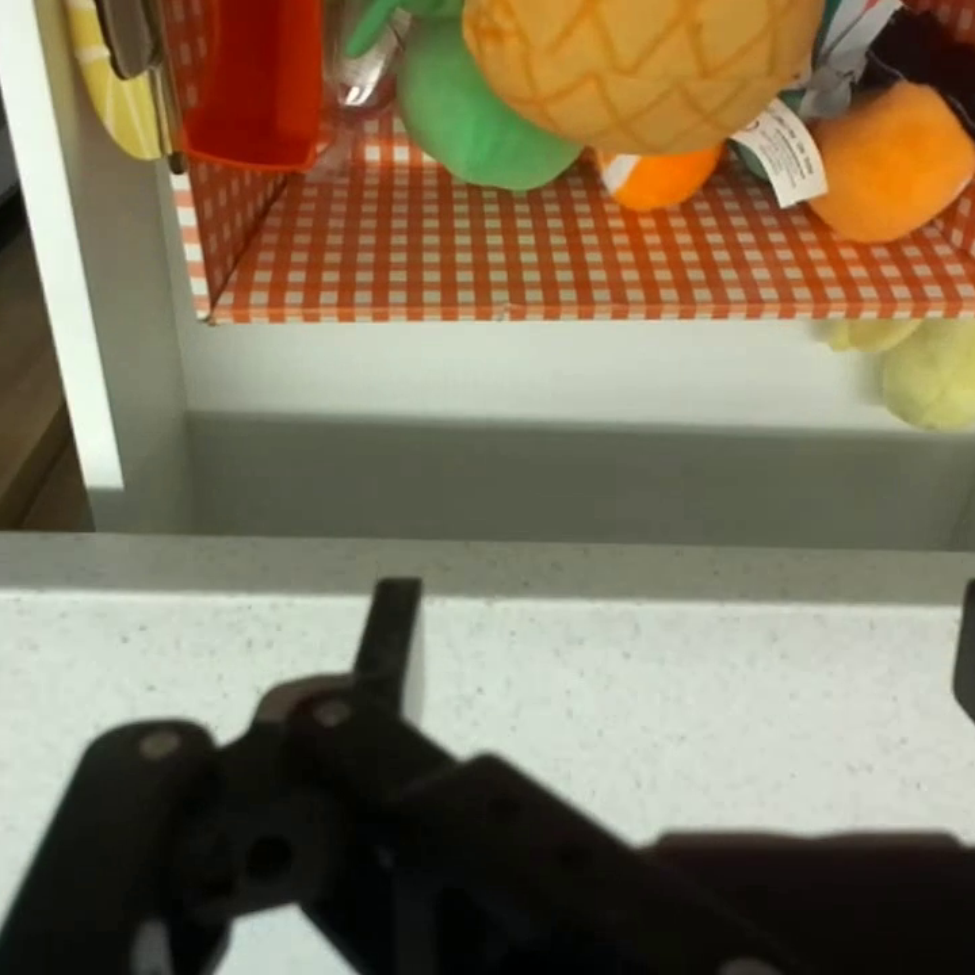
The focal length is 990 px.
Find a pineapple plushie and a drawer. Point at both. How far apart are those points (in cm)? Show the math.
Pineapple plushie: at (639, 76), depth ≈ 24.8 cm
Drawer: at (531, 431), depth ≈ 44.8 cm
Difference in the image plane ≈ 7.9 cm
Depth difference = 44.8 - 24.8 = 20.0 cm
Total distance = √(difference in the image plane² + depth difference²) = √(7.9² + 20.0²) = 21.5 cm
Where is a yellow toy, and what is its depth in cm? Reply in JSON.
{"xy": [952, 370], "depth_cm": 39.1}
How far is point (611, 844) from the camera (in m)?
0.088
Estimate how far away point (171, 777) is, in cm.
10.3
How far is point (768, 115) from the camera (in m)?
0.309
